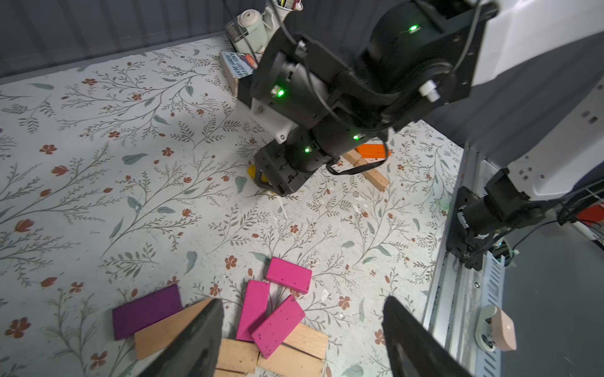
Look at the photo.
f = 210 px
Suppose the image is mirrored so that its left and right trade places. Is the purple block at pixel (137, 314) then on the right or left side?
A. left B. right
=> B
Starting your eye at the purple block at pixel (137, 314) in the image and moving it to the magenta block at pixel (256, 293), does your gaze move right or left?
A. left B. right
=> B
